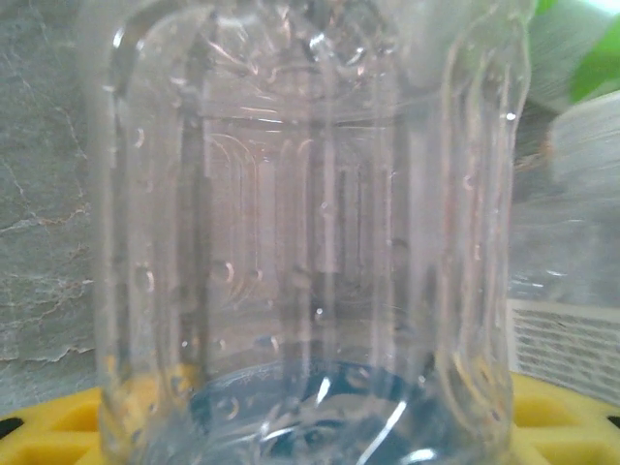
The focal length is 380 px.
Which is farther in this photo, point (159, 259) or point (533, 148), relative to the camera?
point (533, 148)

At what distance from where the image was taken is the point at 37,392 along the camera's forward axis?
11.8 cm

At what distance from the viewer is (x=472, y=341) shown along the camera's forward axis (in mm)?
147

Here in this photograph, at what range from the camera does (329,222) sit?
140 mm

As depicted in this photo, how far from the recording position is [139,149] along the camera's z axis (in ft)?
0.430

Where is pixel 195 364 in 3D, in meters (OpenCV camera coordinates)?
(-0.039, 0.046, 0.134)

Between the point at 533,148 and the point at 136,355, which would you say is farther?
the point at 533,148

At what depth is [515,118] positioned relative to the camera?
152mm

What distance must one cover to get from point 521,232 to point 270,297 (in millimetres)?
103

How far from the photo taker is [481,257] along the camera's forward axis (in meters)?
0.149

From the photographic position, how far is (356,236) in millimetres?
142

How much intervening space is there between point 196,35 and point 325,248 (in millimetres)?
89

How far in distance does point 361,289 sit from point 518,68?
0.094 meters

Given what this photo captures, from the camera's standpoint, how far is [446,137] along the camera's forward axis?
0.148 m

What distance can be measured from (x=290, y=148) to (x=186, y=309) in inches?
2.72

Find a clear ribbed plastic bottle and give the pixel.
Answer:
(310,232)

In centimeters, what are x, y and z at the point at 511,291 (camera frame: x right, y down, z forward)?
(8.2, 2.3, 15.0)
